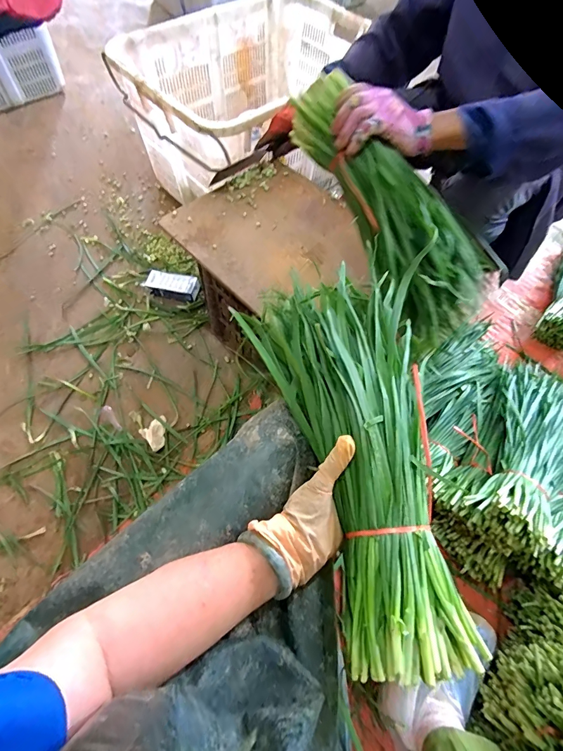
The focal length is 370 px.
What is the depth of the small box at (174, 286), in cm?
100.5
